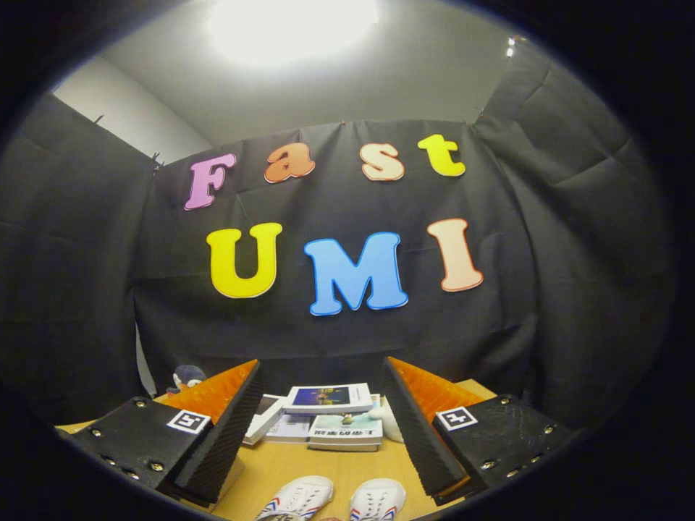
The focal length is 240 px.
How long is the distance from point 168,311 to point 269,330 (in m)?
0.52

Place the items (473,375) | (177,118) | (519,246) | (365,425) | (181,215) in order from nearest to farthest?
(365,425)
(473,375)
(519,246)
(181,215)
(177,118)

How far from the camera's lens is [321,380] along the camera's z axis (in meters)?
0.81

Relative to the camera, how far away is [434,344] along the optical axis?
79.0 cm

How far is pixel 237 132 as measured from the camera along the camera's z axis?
196.9cm

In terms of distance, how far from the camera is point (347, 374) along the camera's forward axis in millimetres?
813

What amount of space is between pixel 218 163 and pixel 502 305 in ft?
5.03

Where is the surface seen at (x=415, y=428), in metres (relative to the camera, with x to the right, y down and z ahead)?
(0.032, 0.081, 0.074)

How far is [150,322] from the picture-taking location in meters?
0.81

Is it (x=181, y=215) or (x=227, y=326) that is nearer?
(x=227, y=326)

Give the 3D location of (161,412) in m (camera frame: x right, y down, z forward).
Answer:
(-0.070, 0.068, 0.051)

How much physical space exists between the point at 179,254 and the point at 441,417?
1170 mm

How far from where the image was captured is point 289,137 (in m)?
1.06

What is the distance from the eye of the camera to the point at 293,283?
890 millimetres

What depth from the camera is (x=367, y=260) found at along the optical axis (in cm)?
89.8

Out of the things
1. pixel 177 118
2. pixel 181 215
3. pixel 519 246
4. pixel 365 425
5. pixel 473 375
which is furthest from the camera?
pixel 177 118

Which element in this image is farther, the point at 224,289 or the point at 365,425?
the point at 224,289

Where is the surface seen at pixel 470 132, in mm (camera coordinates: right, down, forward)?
(735, -848, 1038)

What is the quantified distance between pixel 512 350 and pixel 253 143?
1643 mm

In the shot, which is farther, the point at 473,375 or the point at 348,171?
the point at 348,171

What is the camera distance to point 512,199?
90.3 centimetres

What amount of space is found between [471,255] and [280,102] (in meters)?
2.14

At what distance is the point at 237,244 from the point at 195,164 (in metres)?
0.67
